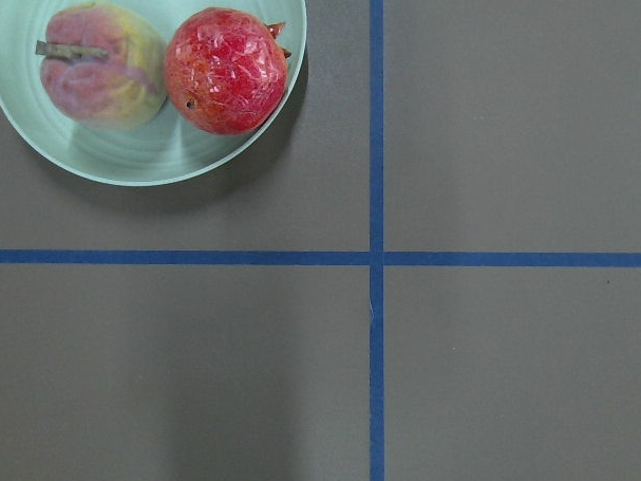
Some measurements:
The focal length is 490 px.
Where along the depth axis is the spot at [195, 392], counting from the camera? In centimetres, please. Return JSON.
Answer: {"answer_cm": 34.8}
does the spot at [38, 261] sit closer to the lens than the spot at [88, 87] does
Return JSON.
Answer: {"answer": false}
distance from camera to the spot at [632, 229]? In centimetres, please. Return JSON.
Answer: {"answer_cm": 35.1}
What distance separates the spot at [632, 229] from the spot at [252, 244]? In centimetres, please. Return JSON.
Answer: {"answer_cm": 27.4}
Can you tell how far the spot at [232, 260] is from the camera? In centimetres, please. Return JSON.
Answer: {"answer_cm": 35.4}
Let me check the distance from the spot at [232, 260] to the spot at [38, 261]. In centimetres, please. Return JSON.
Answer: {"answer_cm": 14.3}
